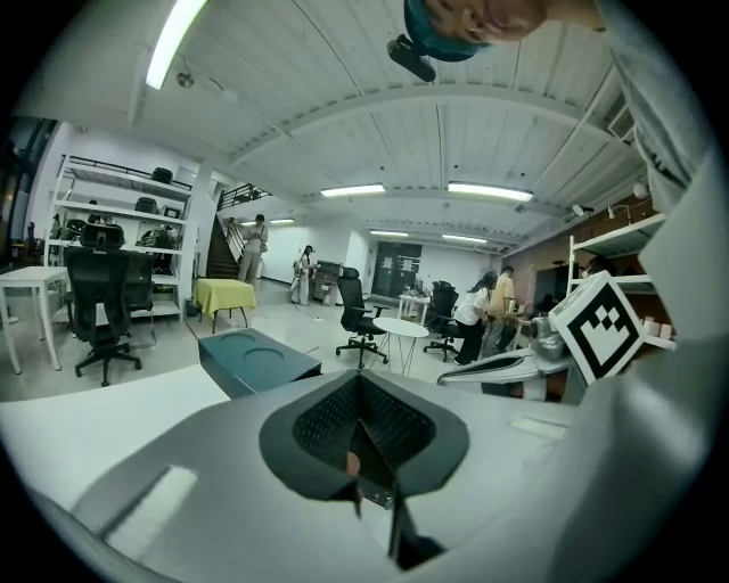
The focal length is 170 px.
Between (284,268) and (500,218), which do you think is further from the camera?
(284,268)

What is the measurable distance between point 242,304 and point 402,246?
4.849m

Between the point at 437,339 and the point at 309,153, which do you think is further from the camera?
the point at 437,339

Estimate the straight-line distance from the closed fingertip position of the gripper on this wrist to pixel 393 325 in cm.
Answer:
143.2

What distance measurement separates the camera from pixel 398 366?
6.731ft

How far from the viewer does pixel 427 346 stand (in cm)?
263.7

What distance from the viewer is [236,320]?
2.425 metres

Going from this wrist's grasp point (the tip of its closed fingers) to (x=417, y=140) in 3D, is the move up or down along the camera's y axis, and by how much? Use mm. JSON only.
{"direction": "up", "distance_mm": 1956}

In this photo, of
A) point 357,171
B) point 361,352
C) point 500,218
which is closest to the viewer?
point 361,352

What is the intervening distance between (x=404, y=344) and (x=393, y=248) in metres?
3.635

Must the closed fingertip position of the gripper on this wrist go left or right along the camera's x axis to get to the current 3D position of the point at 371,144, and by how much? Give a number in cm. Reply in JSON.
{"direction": "right", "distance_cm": 17.1}

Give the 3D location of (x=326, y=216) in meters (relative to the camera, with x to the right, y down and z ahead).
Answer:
(-1.034, -2.237, 5.152)

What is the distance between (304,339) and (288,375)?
2313 millimetres

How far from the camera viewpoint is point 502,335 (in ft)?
8.550

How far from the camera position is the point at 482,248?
4.910m

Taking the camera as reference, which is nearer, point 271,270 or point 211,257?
point 211,257

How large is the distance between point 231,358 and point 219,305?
2.179 m

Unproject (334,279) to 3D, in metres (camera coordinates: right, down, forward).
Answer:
(-0.737, -0.240, 5.050)

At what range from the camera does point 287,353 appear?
33.6 centimetres

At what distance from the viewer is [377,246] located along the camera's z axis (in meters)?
5.836

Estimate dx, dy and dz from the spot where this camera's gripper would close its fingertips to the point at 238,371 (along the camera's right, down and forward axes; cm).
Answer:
(-21.1, 8.9, 12.8)

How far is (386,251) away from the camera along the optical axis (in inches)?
223.08

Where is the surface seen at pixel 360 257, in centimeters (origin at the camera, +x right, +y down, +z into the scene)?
(4.3, -97.2, 554.8)

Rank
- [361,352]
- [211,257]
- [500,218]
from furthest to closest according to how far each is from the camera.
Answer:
[211,257], [500,218], [361,352]

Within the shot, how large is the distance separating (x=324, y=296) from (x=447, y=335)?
11.627 ft

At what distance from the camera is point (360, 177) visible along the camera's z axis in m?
2.927

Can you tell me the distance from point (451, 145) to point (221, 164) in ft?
12.150
